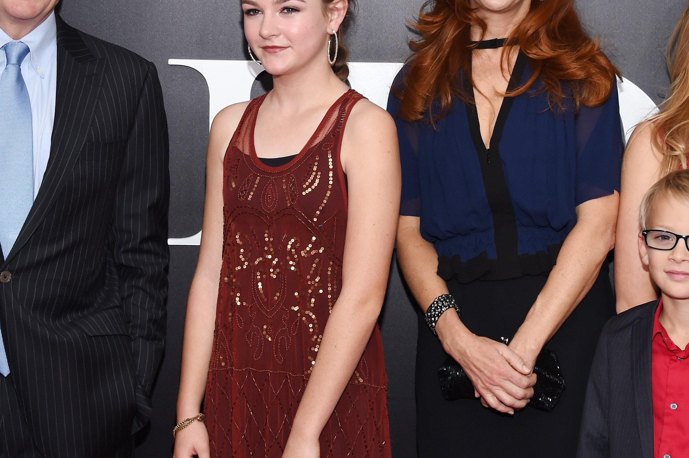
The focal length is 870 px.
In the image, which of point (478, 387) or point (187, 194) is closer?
point (478, 387)

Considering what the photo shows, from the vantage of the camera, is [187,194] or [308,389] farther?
[187,194]

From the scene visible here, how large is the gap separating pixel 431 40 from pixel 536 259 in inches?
26.4

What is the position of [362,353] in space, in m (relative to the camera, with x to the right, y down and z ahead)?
(0.04, 0.27, 1.93)

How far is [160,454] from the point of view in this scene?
9.87ft

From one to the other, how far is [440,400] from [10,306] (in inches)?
41.0

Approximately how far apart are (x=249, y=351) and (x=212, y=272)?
0.74ft

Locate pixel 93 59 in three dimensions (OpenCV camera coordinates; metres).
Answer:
(-0.61, -0.41, 2.10)

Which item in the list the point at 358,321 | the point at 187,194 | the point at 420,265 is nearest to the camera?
the point at 358,321

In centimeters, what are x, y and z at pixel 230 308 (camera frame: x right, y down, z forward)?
(-26, 18, 201)

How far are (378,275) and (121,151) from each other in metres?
0.71

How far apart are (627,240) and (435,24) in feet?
2.50

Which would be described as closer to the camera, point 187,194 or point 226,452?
point 226,452

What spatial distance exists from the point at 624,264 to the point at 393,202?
67cm

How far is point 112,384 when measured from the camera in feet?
6.80

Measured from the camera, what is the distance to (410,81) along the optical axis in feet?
7.40

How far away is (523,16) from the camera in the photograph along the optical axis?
2.24 m

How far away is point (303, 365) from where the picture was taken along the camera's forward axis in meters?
1.96

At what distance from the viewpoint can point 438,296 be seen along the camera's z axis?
84.3 inches

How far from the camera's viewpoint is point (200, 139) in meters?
2.87

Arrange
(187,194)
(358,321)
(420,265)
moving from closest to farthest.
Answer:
(358,321)
(420,265)
(187,194)

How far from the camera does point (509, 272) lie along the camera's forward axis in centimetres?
210

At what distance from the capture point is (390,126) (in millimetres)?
1942
